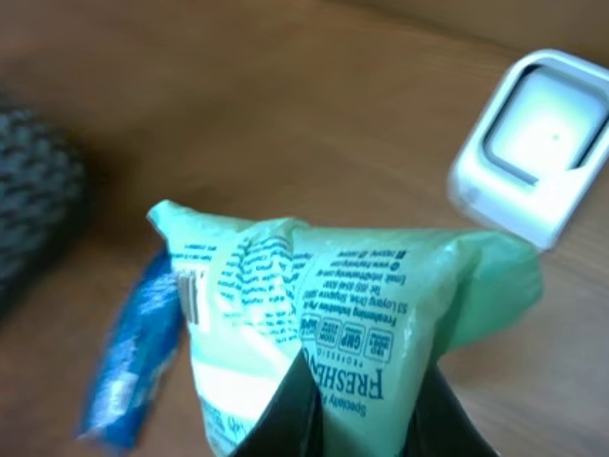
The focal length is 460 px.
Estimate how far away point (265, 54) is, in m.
0.541
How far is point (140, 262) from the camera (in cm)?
48.7
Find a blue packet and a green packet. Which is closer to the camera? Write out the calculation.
Blue packet: pixel (143, 345), depth ≈ 42.1 cm
Green packet: pixel (373, 298), depth ≈ 7.4 cm
Comparison: 7.4 < 42.1
Closer: green packet
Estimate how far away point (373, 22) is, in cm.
51.2
